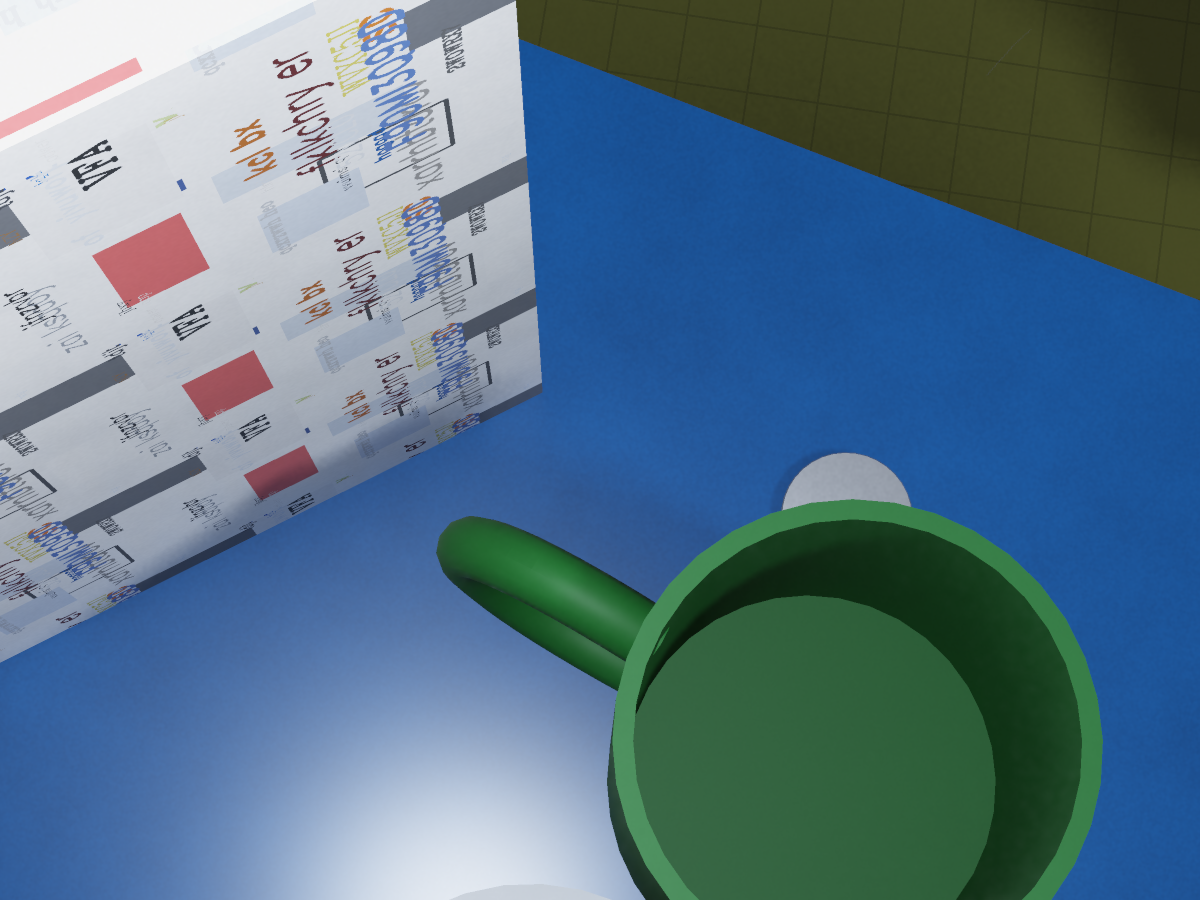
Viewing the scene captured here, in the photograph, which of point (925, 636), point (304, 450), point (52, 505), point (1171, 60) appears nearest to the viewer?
point (52, 505)

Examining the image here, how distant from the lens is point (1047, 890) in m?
0.38

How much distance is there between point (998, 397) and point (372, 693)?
125 millimetres

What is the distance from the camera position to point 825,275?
1.590 feet

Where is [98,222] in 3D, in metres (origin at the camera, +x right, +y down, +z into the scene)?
(-0.054, -0.024, 0.286)

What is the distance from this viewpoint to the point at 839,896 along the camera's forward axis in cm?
45.9

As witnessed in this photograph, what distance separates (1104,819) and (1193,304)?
0.10m

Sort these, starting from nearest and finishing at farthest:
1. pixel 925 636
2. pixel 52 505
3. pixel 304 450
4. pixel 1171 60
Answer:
pixel 52 505 < pixel 304 450 < pixel 925 636 < pixel 1171 60

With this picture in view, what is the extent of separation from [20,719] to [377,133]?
0.658 ft

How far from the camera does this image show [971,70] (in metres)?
1.03

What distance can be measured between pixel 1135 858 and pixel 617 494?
111 mm

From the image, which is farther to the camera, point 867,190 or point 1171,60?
point 1171,60

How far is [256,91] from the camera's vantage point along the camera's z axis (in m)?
0.27

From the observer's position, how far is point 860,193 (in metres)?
0.49

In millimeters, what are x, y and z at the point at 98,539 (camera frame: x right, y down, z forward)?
(-79, 14, 419)

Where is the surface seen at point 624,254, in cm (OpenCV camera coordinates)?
(0.4, -3.6, 48.5)

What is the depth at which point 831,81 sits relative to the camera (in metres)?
1.03

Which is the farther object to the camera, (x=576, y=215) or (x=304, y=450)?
(x=576, y=215)

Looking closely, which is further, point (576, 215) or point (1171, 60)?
point (1171, 60)

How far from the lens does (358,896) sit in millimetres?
463

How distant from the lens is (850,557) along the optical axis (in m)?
0.42

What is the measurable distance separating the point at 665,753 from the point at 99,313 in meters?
0.18

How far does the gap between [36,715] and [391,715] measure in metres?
0.06
